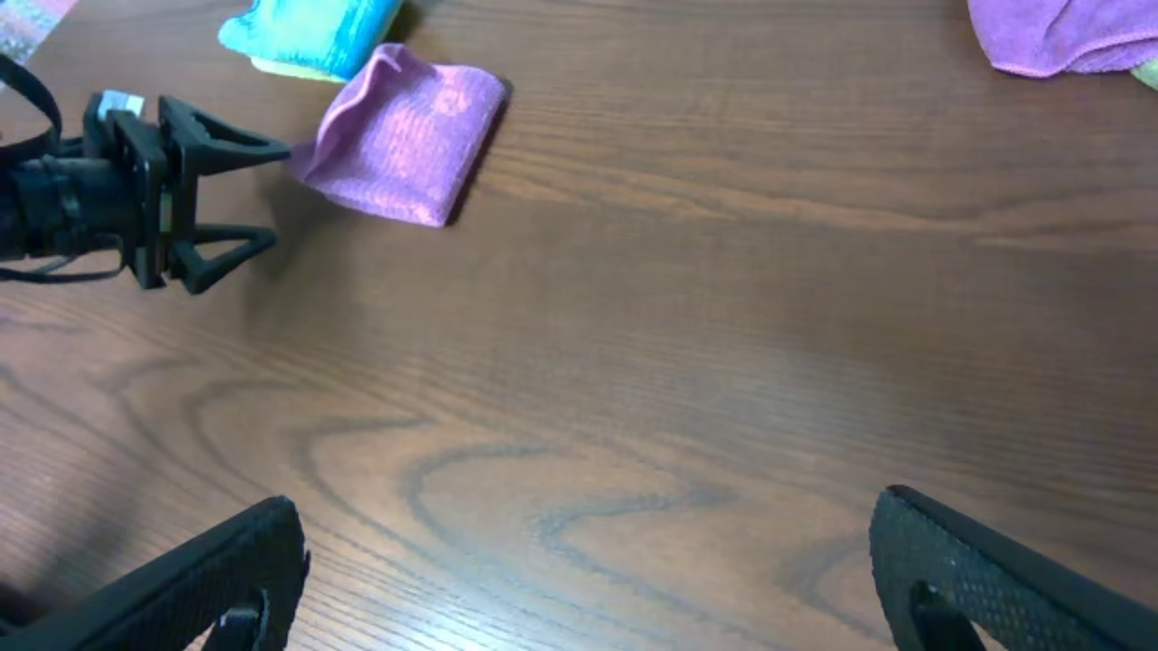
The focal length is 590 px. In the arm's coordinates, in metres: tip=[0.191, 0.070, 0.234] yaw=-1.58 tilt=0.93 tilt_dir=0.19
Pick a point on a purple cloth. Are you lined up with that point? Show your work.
Purple cloth: at (388, 160)
Going straight down, the gripper lands at: (694, 597)
Error right in the image ≈ -0.209 m
Error up in the image ≈ 0.311 m
Image right, in the arm's axes = (cos(yaw), sin(yaw)) = (cos(-1.58), sin(-1.58)) = (-0.009, -1.000)
Image up, in the arm's axes = (-sin(yaw), cos(yaw)) = (1.000, -0.009)
Move = error right · image right + error up · image up = -0.209 · (-0.009, -1.000) + 0.311 · (1.000, -0.009) = (0.313, 0.206) m
Goal = tip + move = (0.191, 0.070) + (0.313, 0.206) = (0.504, 0.276) m
Distance to move = √(0.313² + 0.206²) = 0.375 m
Lined up (within 0.02 m)? 0.375 ≥ 0.02, so no
